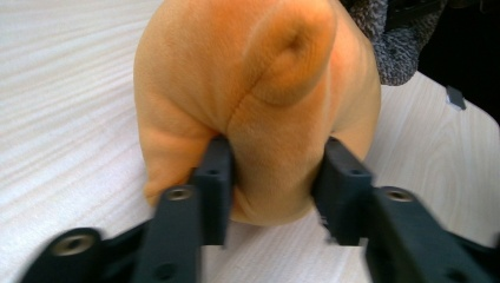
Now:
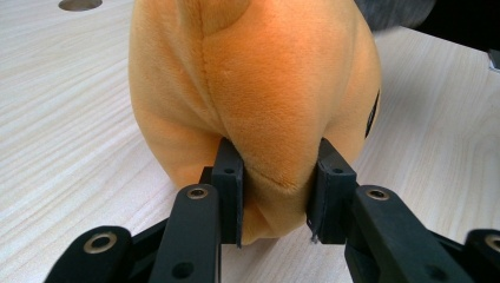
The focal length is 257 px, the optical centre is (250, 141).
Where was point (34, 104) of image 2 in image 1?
[18, 53]
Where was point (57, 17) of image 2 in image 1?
out of view
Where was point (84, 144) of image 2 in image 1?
[77, 106]
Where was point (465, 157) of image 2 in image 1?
[422, 173]
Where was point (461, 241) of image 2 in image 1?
hidden
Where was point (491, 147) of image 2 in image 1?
[441, 168]
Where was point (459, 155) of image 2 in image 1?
[418, 170]
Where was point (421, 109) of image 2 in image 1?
[392, 126]
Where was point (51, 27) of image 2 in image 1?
out of view
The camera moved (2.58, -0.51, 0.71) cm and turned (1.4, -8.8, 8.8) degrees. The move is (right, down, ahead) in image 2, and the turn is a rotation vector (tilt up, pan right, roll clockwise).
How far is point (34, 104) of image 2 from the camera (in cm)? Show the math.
Match in image 1: (18, 53)
Lens distortion: small
With the camera's turn undone = (18, 53) rotated by (-1.4, 8.8, -8.8) degrees = (74, 99)
Parallax in x = 74 - 34 = 40 px
Pixels from centre = 74 - 250 = -176 px
Depth = (focal length · move right - pixels from centre · move ahead) / parallax = (257 · 2.58 - (-176) · 0.71) / 40 = (663.06 - (-124.96)) / 40 = 788.02 / 40 = 19.7 cm
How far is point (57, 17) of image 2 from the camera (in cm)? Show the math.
Match in image 1: out of view, so can't triangulate
Depth by eye ≈ 29.6 cm
